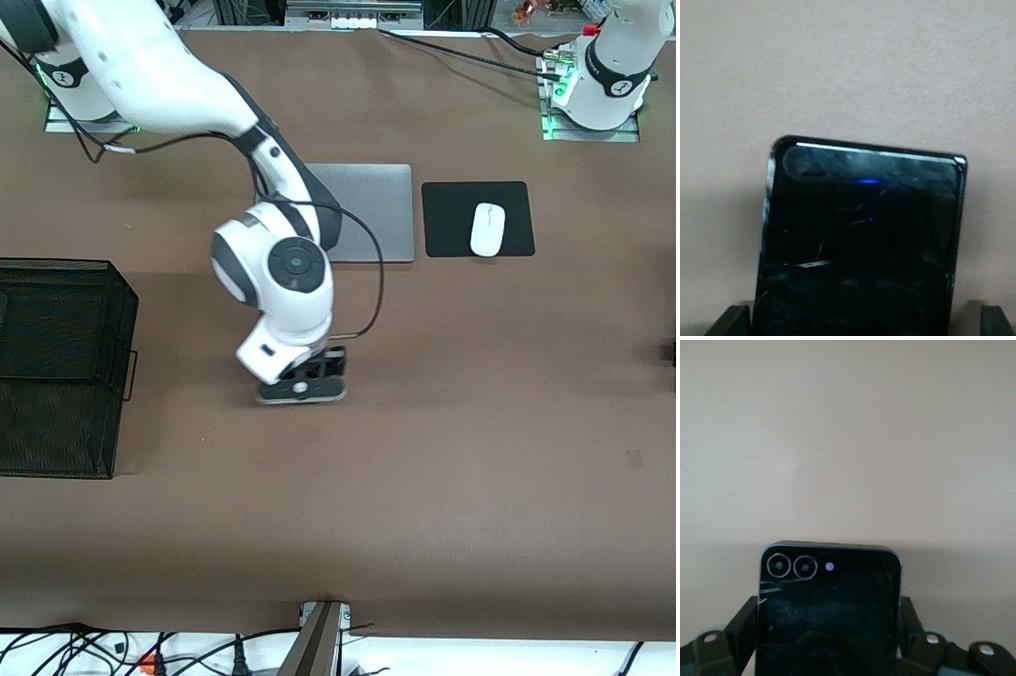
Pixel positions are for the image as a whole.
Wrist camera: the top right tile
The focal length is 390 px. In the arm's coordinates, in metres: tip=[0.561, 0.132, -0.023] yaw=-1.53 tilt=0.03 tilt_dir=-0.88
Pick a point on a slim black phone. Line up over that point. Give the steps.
Slim black phone: pixel (858, 273)
Where the gripper would land: (866, 314)
Offset right in the image ≈ -0.001 m
Offset up in the image ≈ 0.027 m
Image right, in the arm's axes = (cos(yaw), sin(yaw)) = (cos(-1.53), sin(-1.53)) = (0.041, -0.999)
Image up, in the arm's axes = (-sin(yaw), cos(yaw)) = (0.999, 0.041)
Move = offset right * image right + offset up * image up = -0.001 * (0.041, -0.999) + 0.027 * (0.999, 0.041) = (0.027, 0.002) m
New position = tip + move = (0.561, 0.132) + (0.027, 0.002) = (0.588, 0.134) m
Length of the move = sqrt(0.027^2 + 0.002^2) = 0.027 m
Already lined up (within 0.02 m)? 0.027 >= 0.02, so no
